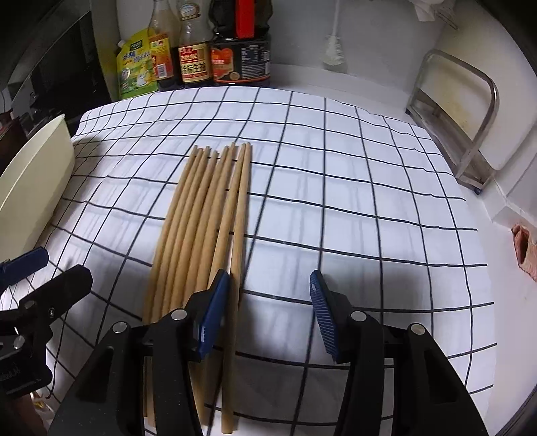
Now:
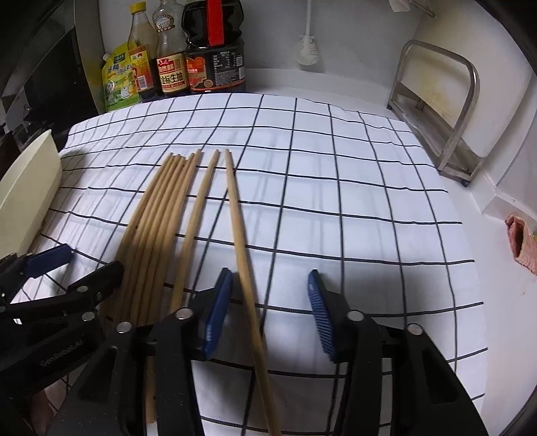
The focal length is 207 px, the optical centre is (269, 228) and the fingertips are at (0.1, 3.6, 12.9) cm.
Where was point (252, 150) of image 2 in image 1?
[287, 147]
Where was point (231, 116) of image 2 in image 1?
[261, 111]
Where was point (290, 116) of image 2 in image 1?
[320, 116]
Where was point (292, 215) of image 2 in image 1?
[333, 214]
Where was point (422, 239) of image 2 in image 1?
[444, 243]
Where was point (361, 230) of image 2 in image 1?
[395, 232]
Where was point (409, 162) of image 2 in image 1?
[431, 169]
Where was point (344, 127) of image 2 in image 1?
[371, 131]
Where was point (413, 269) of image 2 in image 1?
[437, 270]
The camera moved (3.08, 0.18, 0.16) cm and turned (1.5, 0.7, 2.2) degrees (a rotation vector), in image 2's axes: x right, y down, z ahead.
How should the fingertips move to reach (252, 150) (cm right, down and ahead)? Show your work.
Match in image 1: (287, 147)
Lens distortion: too large to triangulate
Depth by eye ≈ 20.3 cm
Right of the camera ≈ -1.8 cm
Down from the camera ≈ -8.1 cm
From the fingertips = (right, down, depth) - fingertips = (-1.8, -8.1, 20.3) - (0.1, 3.6, 12.9) = (-1.9, -11.7, 7.4) cm
Between the fingers? no
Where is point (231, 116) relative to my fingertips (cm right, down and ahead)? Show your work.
Match in image 1: (261, 111)
Lens distortion: too large to triangulate
Depth by eye ≈ 23.8 cm
Right of the camera ≈ -5.0 cm
Down from the camera ≈ -14.7 cm
From the fingertips = (right, down, depth) - fingertips = (-5.0, -14.7, 23.8) - (0.1, 3.6, 12.9) = (-5.1, -18.3, 10.9) cm
Between the fingers? no
